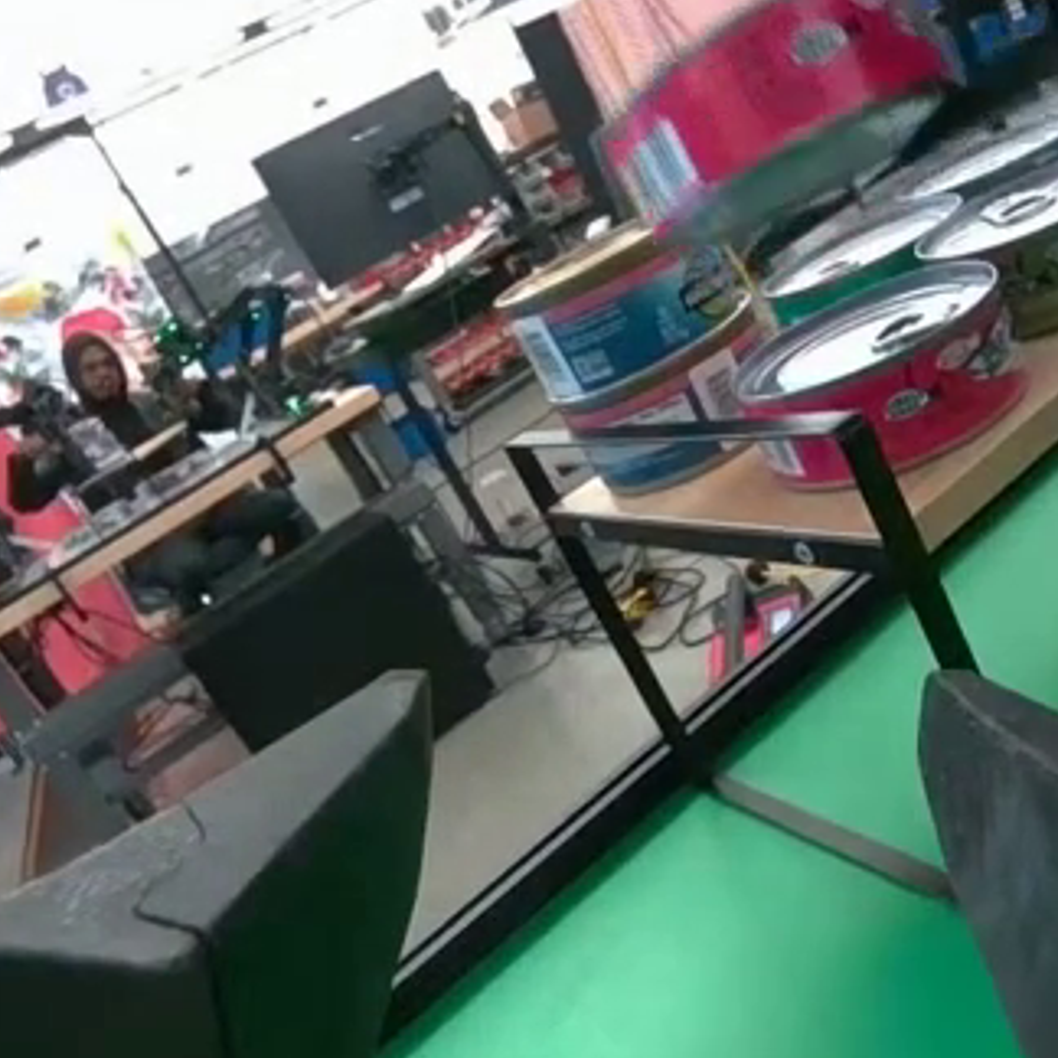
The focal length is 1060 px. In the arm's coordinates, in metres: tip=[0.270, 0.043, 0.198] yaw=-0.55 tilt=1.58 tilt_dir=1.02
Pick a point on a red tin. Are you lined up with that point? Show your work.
Red tin: at (788, 102)
Going straight down, the gripper lands: below the image
Gap right in the image ~ 0.058 m
Gap up in the image ~ 0.147 m
Image right, in the arm's axes = (cos(yaw), sin(yaw)) = (cos(-0.55), sin(-0.55)) = (0.853, -0.523)
Image up, in the arm's axes = (-sin(yaw), cos(yaw)) = (0.523, 0.853)
Move = gap right * image right + gap up * image up = 0.058 * (0.853, -0.523) + 0.147 * (0.523, 0.853) = (0.126, 0.095) m
Target = tip + move = (0.270, 0.043) + (0.126, 0.095) = (0.396, 0.138) m
Length of the move = sqrt(0.126**2 + 0.095**2) = 0.158 m
Lined up (within 0.02 m)? 0.158 >= 0.02, so no
